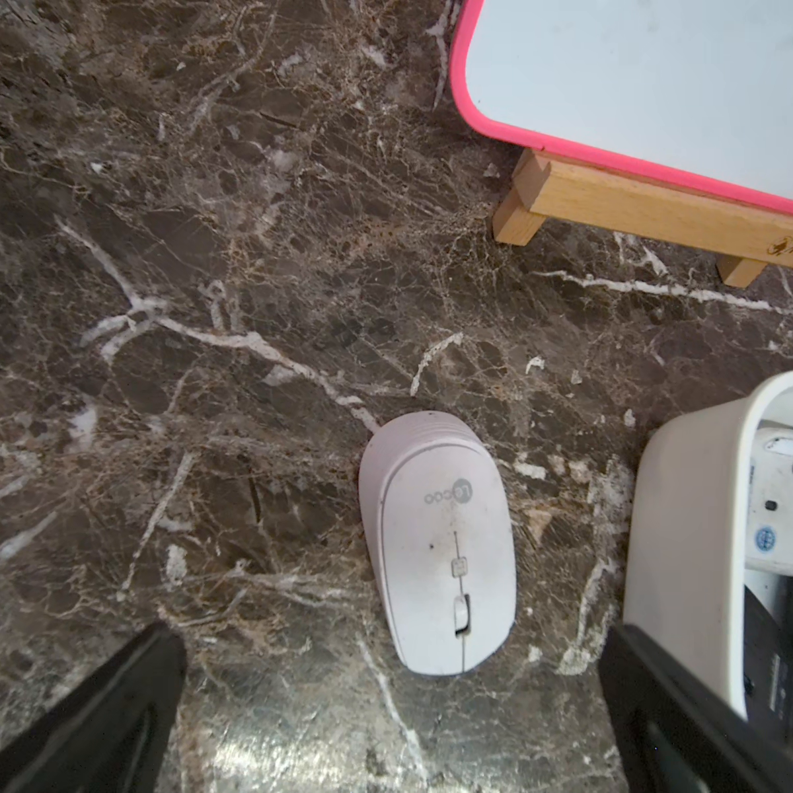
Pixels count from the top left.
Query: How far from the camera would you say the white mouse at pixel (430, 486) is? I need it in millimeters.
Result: 169
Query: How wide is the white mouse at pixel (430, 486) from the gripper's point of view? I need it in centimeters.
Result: 5.7
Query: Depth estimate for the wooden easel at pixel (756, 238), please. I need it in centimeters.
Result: 20.8
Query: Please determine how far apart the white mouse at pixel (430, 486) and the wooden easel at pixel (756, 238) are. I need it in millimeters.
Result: 191
